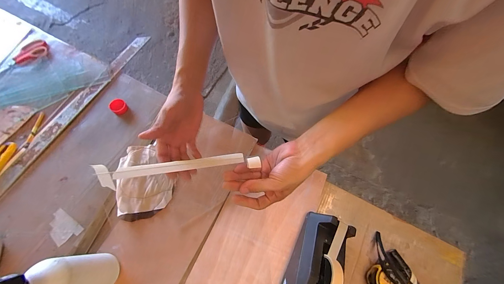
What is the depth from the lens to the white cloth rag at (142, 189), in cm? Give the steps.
Edge pixels: (145, 145), (145, 218)
Actual span parallel to the image plane ≈ 17.2 cm
Apparent span = 218 − 145 = 73 px
Focal length ≈ 210 px
Depth = focal length × actual span ÷ apparent span = 210 × 17.2 ÷ 73 = 49.5 cm
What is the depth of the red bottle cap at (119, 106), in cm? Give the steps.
Edge pixels: (113, 99), (123, 113)
Actual span parallel to the image plane ≈ 4.8 cm
Apparent span = √((123 − 113)² + (113 − 99)²) = 17 px
Depth = focal length × actual span ÷ apparent span = 210 × 4.8 ÷ 17 = 59.3 cm
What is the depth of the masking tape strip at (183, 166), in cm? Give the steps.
Edge pixels: (98, 178), (261, 164)
Actual span parallel to the image plane ≈ 24.6 cm
Apparent span = √((261 − 98)² + (178 − 164)²) = 164 px
Depth = focal length × actual span ÷ apparent span = 210 × 24.6 ÷ 164 = 31.5 cm
